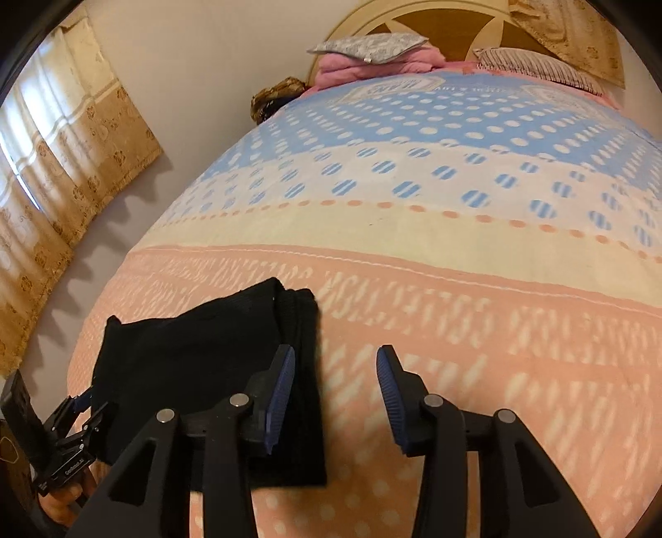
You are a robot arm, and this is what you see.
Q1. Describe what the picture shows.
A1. A gripper's open black jaws are in front of a bed with a peach, cream and blue patterned cover, with a folded black cloth lying on it and pillows at the far end, while a second gripper shows at the lower left.

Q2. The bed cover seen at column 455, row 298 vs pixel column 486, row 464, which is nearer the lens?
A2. pixel column 486, row 464

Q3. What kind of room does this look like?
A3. It looks like a bedroom with patterned curtains.

